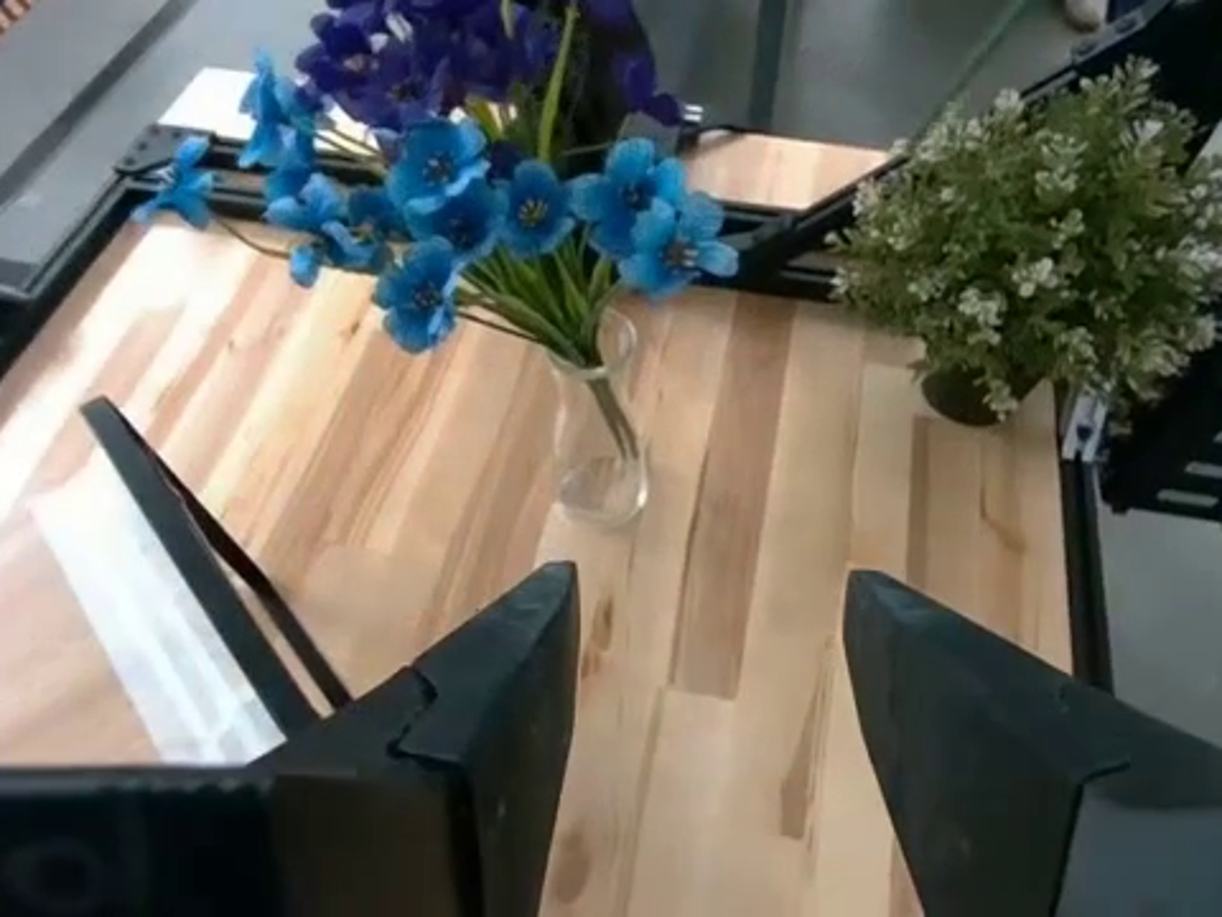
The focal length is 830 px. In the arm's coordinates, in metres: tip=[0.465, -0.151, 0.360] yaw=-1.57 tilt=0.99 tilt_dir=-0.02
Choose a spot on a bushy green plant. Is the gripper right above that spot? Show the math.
Bushy green plant: at (1050, 230)
Where the gripper would land: below the picture
Offset right in the picture ≈ 0.180 m
Offset up in the picture ≈ 0.267 m
Picture right, in the arm's axes = (cos(yaw), sin(yaw)) = (cos(-1.57), sin(-1.57)) = (0.001, -1.000)
Picture up, in the arm's axes = (-sin(yaw), cos(yaw)) = (1.000, 0.001)
Move = offset right * picture right + offset up * picture up = 0.180 * (0.001, -1.000) + 0.267 * (1.000, 0.001) = (0.267, -0.180) m
New position = tip + move = (0.465, -0.151) + (0.267, -0.180) = (0.732, -0.331) m
Distance to move = sqrt(0.267^2 + (-0.180)^2) = 0.322 m
Lined up (within 0.02 m)? 0.322 >= 0.02, so no
